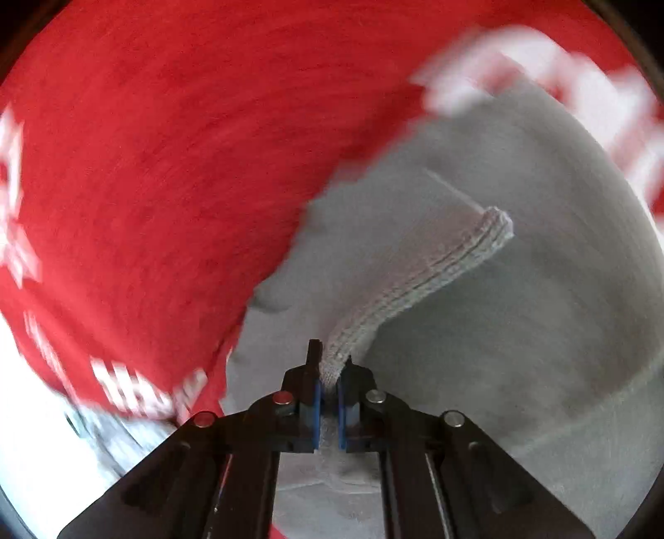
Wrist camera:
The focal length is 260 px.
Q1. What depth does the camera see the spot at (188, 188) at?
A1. 16.9 cm.

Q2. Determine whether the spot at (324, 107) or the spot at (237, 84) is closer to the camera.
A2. The spot at (237, 84).

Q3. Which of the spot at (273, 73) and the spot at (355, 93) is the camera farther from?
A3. The spot at (355, 93).

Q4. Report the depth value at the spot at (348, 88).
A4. 14.4 cm.

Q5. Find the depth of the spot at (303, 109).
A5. 14.9 cm.

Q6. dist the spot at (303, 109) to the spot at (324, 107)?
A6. 1.5 cm.

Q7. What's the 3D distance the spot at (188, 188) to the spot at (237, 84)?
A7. 8.8 cm.

